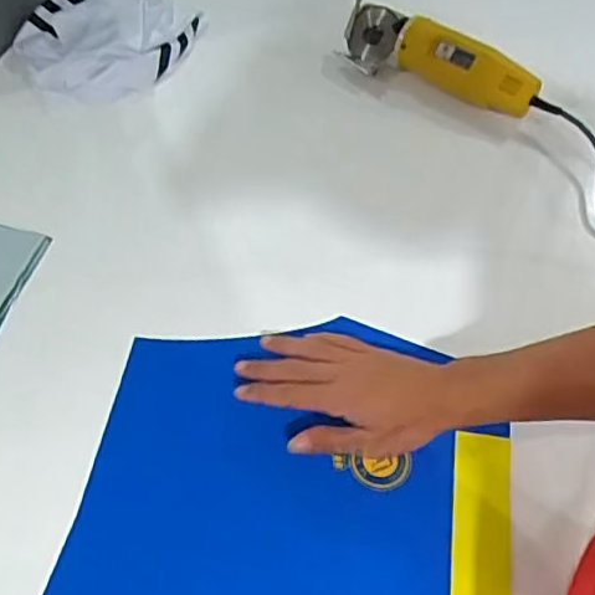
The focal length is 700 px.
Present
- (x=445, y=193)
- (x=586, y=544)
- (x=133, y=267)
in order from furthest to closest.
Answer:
(x=445, y=193) > (x=133, y=267) > (x=586, y=544)

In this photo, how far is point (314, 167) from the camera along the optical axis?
76.9 cm

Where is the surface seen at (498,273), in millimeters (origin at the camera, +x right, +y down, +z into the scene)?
(201, -23, 698)

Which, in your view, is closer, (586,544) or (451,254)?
(586,544)

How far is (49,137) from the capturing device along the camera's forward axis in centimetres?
82.0

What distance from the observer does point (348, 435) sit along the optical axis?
0.55 m

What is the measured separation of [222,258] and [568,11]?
2.940 ft

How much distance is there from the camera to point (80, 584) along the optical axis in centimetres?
55.8

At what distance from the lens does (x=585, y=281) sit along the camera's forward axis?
26.70 inches

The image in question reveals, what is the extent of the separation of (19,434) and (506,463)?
0.41 meters

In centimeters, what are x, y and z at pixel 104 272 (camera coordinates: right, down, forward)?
(-19.0, -2.4, 68.7)

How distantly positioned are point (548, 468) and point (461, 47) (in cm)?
48.4

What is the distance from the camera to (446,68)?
81.9cm

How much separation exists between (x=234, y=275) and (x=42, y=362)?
0.20 metres

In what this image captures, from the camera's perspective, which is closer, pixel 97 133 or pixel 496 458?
pixel 496 458

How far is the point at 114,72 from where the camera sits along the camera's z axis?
2.788ft

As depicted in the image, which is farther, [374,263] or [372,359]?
[374,263]

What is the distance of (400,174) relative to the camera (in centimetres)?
76.9

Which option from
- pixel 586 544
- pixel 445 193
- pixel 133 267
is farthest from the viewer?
pixel 445 193

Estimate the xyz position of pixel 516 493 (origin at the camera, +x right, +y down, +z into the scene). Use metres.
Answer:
(0.177, 0.159, 0.562)

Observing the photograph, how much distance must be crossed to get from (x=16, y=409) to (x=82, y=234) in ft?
0.64

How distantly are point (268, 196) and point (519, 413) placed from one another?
1.136ft

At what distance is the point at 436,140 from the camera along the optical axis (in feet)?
2.65
